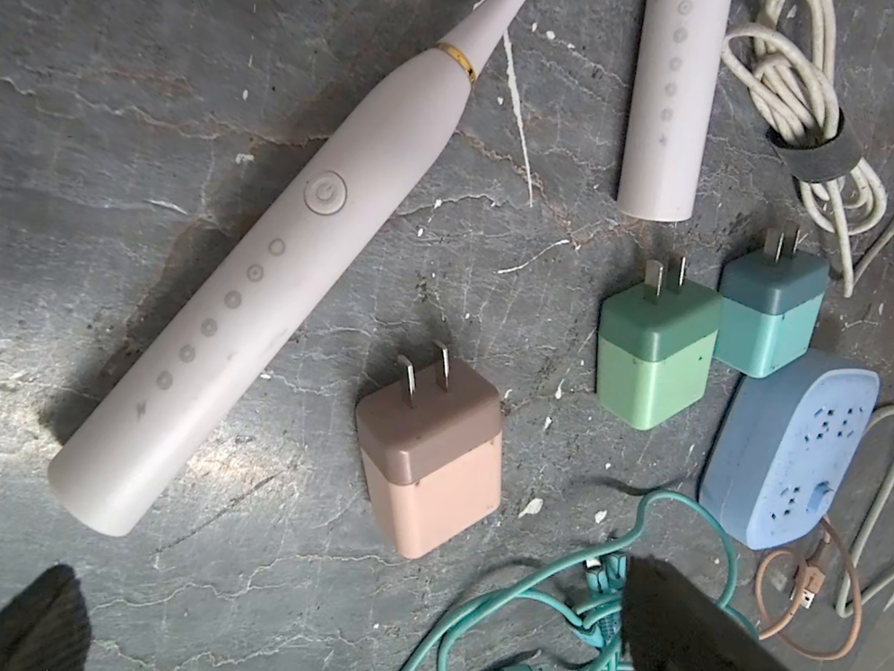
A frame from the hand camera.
To move the view from the power strip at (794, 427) over to the green adapter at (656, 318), should the frame pan right or left? Format: JSON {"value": "left"}
Pick the item nearer the photo's left edge: the green adapter or the power strip? Format: JSON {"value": "the green adapter"}
Suppose you tipped the photo onto its side so its top edge faced right. Which of the power strip or the green adapter would sit nearer the right edge? Format: JSON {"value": "the green adapter"}
